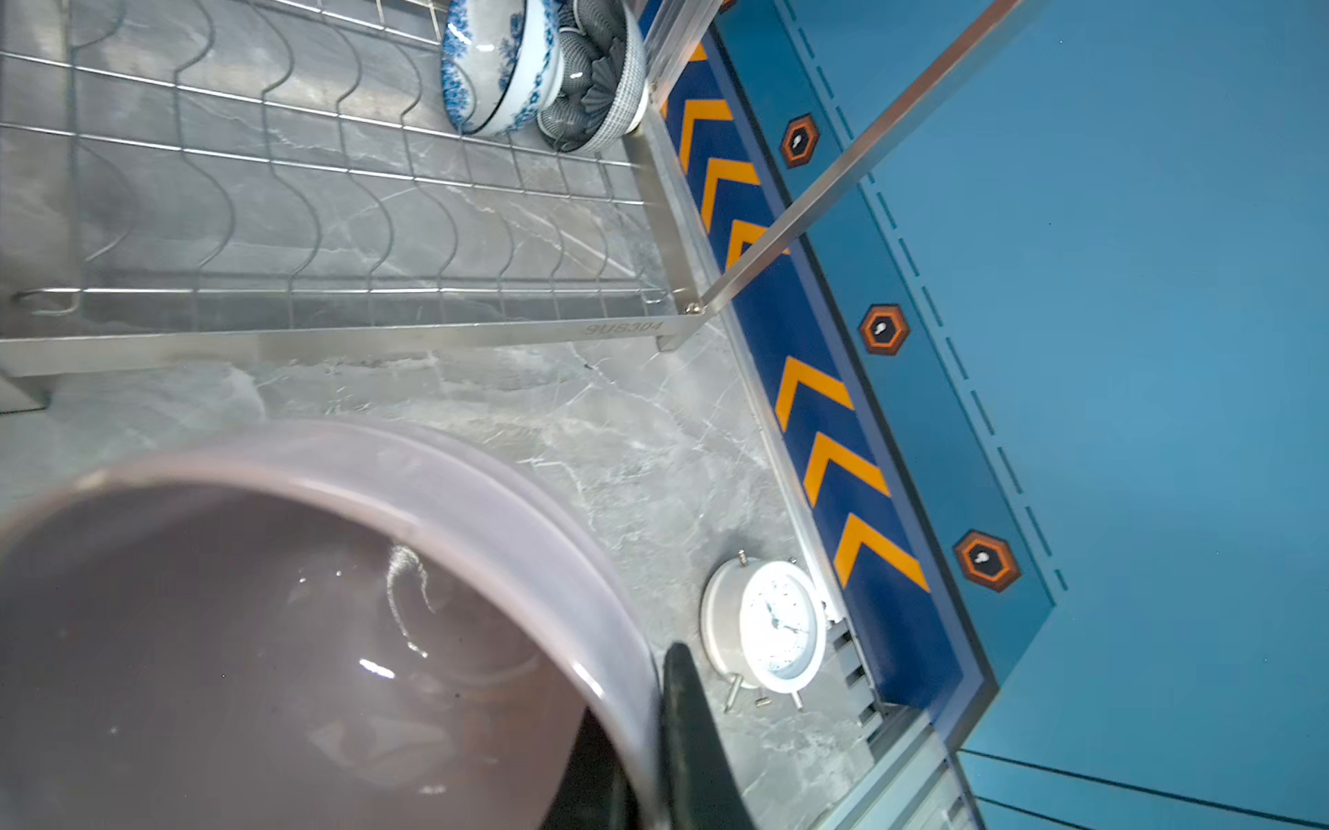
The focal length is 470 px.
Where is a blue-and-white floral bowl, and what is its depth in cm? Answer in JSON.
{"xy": [495, 64], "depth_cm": 37.6}
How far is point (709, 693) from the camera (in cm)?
34.1
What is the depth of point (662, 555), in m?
0.358
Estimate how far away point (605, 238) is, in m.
0.434
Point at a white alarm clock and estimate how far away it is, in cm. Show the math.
Pixel: (772, 625)
Edges: (699, 632), (827, 628)
Span in the image = √((827 - 699)² + (632 - 628)²) = 128 px
True span ≈ 9.7 cm
Distance from the camera = focal length × true span / span in the image = 470 × 9.7 / 128 = 35.6 cm
